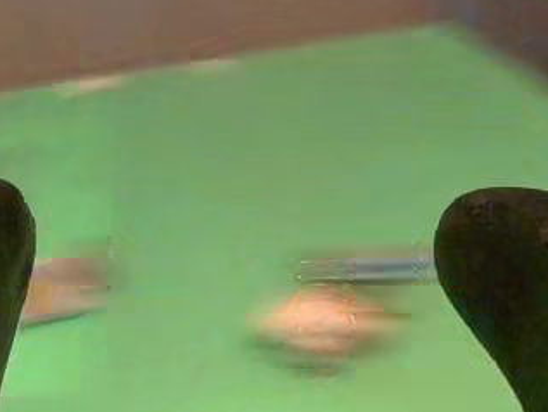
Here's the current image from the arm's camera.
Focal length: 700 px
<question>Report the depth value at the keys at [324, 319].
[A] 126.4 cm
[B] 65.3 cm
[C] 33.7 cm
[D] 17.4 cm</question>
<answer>C</answer>
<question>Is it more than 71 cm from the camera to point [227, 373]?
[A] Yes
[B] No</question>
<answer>B</answer>
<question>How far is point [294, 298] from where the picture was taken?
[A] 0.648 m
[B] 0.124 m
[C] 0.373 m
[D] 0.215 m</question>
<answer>C</answer>
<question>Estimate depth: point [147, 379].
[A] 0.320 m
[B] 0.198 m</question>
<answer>A</answer>
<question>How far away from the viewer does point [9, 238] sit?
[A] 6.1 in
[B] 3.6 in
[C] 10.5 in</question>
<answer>B</answer>
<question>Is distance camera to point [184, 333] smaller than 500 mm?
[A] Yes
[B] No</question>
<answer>A</answer>
